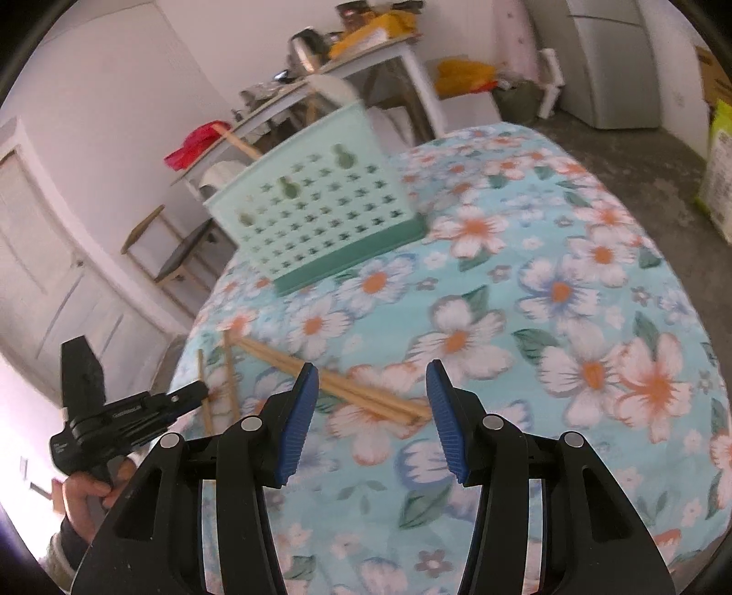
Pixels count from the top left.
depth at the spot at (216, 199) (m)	0.235
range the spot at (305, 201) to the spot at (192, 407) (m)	0.224
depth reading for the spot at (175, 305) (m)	1.376
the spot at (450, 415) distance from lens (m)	0.083
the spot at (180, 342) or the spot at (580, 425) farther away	spot at (180, 342)
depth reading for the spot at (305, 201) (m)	0.241
